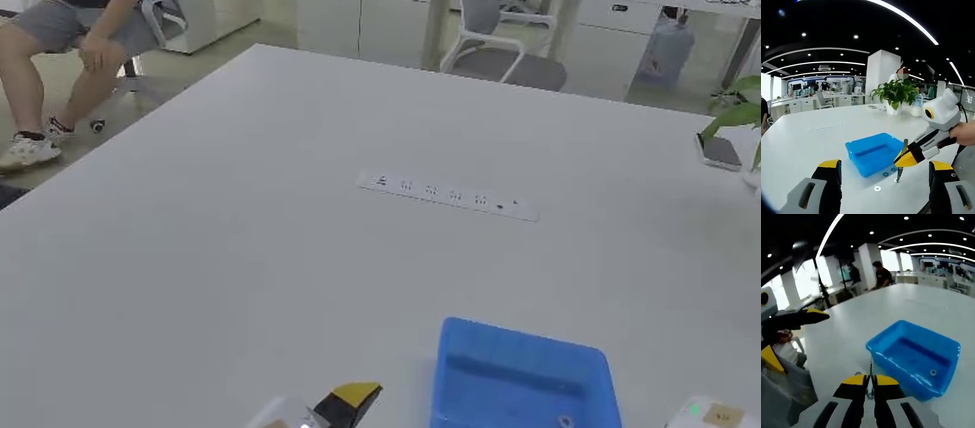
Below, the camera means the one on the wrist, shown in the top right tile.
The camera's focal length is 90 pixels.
> Give the depth of the container @ (x=871, y=151) relative to the camera.
Along the camera's viewing axis, the container @ (x=871, y=151) is 1.0 feet out.
> what is distance of the point at (x=823, y=88) to the camera
The point at (x=823, y=88) has a depth from the camera of 15.7 feet.
> How far off is the point at (x=861, y=80) from the container @ (x=871, y=151)?
Measured in 3D, the distance from the container @ (x=871, y=151) to the point at (x=861, y=80) is 17.8 feet.
> How far apart are the point at (x=844, y=82) and the point at (x=861, y=132) in real space, point to point?
Taking depth into account, the point at (x=844, y=82) and the point at (x=861, y=132) are 17.1 feet apart.
> Which lies at the greater depth: the point at (x=861, y=80) or the point at (x=869, y=83)?
When the point at (x=861, y=80) and the point at (x=869, y=83) are compared by camera distance, the farther is the point at (x=861, y=80).
> How far away from the viewer does the point at (x=911, y=169) sit?
The range from the camera to the point at (x=911, y=169) is 0.7 feet.
